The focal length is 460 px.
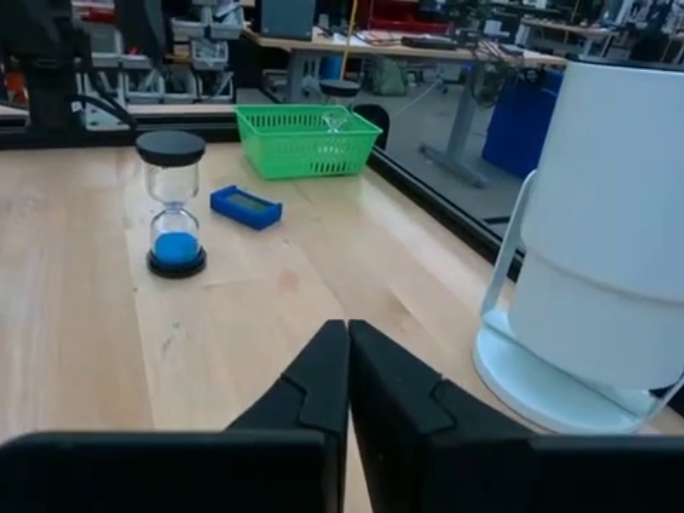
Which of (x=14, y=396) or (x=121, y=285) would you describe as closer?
(x=14, y=396)

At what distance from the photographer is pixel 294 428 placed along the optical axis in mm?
58

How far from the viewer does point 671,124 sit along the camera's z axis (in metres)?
0.19

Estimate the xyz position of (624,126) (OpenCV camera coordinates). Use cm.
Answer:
(11.4, -5.3, 19.7)

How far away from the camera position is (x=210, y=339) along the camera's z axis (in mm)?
291

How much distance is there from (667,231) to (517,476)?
0.21 m

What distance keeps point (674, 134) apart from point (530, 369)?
16.0 cm

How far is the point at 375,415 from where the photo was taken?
0.08 m

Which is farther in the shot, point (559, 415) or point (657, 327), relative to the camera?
point (559, 415)

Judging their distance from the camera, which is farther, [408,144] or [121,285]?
[408,144]

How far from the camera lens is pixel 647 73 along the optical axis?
0.19m

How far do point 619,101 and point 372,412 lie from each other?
0.599ft

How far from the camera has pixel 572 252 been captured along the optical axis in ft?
0.74

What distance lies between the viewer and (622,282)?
22.1 cm

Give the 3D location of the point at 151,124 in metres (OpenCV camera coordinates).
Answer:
(-0.243, -0.168, 0.570)

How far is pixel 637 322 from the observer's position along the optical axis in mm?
230

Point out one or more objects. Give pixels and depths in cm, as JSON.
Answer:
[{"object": "blue block", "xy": [245, 210], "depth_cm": 41.5}, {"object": "blue sand timer", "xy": [174, 204], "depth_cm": 32.2}]

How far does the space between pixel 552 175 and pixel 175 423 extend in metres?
0.23
